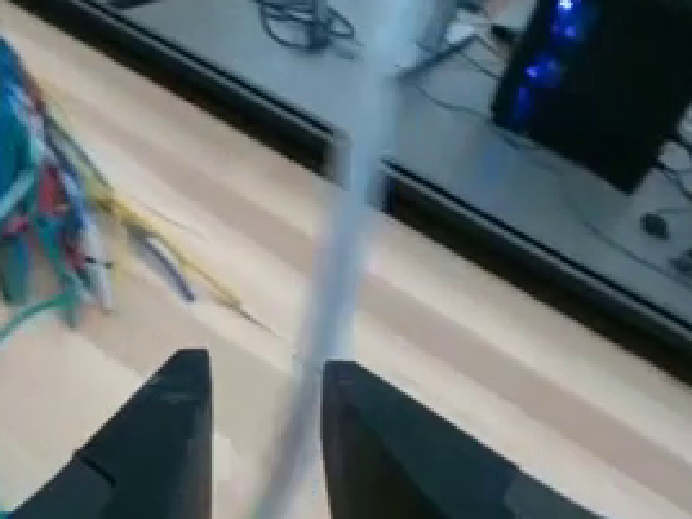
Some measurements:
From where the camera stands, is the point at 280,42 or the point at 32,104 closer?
The point at 32,104.
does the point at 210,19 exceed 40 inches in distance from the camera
Yes.
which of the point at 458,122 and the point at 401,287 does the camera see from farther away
The point at 458,122.
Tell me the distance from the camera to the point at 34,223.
12.2 inches.
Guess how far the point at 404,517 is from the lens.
3.1 inches.
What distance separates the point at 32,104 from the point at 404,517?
13.3 inches.
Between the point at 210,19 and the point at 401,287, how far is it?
87.6 inches.
